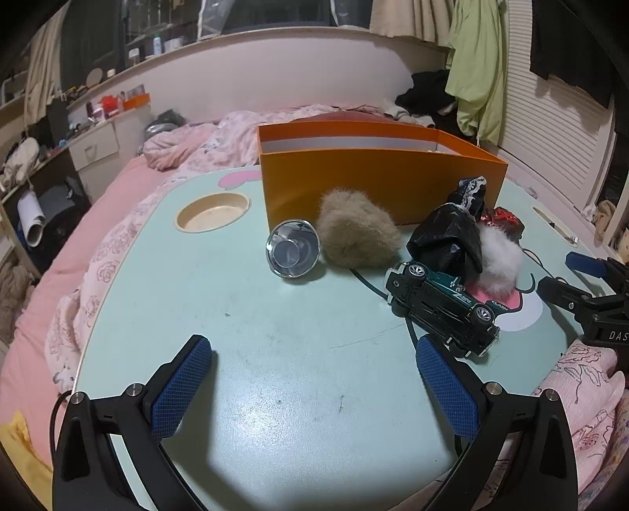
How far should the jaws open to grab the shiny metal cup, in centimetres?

approximately 3.3 centimeters

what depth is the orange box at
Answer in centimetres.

approximately 16.1 centimeters

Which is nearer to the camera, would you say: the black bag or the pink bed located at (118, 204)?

the black bag

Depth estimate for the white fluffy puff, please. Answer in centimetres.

approximately 12.3 centimeters

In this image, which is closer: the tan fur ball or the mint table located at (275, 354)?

the mint table

